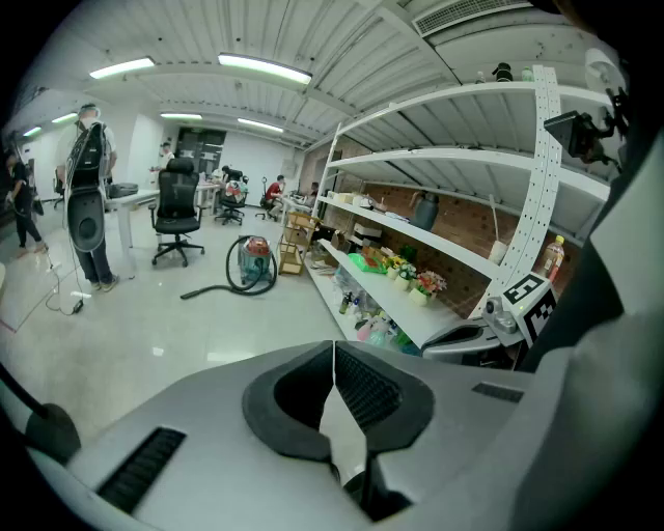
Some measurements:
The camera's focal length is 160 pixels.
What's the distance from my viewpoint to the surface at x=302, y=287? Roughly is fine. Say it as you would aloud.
one hundred eighty-six centimetres
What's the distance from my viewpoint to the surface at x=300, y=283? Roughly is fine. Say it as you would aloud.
one hundred ninety-three centimetres
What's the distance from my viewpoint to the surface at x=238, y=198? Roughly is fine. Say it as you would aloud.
three hundred eleven centimetres
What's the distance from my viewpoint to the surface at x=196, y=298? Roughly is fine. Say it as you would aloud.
one hundred fourteen centimetres
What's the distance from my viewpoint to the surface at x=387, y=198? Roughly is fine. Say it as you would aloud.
one hundred seventy-seven centimetres
